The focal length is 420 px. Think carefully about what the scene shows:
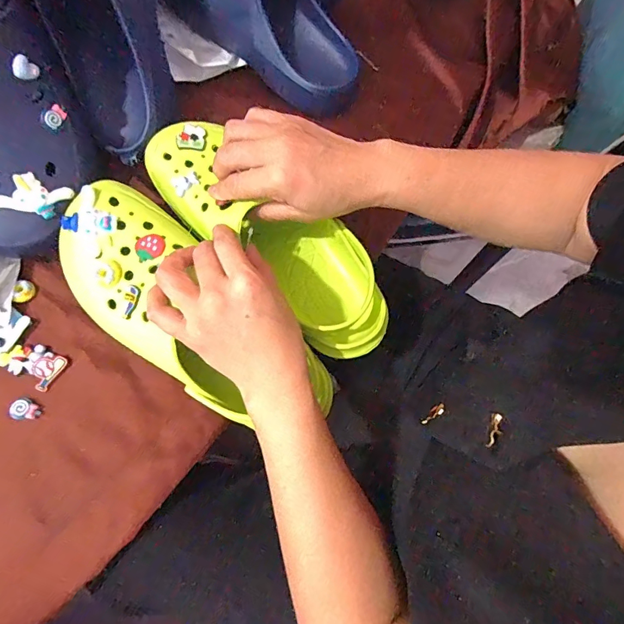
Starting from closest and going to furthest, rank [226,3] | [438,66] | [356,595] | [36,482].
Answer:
[356,595] < [36,482] < [226,3] < [438,66]

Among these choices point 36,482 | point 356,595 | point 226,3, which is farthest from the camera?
point 226,3

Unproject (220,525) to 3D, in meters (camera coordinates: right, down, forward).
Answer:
(-0.219, 0.510, 1.006)

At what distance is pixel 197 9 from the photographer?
18.64 inches

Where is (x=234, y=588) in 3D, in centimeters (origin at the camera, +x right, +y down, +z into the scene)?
(-17.8, 63.3, 96.5)

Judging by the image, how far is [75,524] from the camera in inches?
14.94

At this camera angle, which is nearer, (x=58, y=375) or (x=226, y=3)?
(x=58, y=375)

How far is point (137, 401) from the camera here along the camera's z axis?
39.7 centimetres

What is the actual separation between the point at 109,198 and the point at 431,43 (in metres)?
0.422

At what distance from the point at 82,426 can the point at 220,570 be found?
76.3 centimetres

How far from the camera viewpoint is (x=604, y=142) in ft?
1.685

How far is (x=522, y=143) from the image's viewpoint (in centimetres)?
59.9

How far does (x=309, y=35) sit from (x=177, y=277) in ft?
1.138

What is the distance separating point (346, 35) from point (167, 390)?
43.9 centimetres

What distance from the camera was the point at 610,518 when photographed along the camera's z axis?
191 millimetres

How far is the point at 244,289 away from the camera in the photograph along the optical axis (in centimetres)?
29.8

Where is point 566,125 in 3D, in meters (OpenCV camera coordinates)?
(0.340, -0.249, 0.564)

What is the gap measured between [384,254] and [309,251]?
163 millimetres

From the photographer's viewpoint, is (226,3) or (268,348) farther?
(226,3)

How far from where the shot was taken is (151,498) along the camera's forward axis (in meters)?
0.398

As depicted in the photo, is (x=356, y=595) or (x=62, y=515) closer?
(x=356, y=595)

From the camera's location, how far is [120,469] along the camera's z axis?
15.29 inches

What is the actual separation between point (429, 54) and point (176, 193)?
1.169 ft
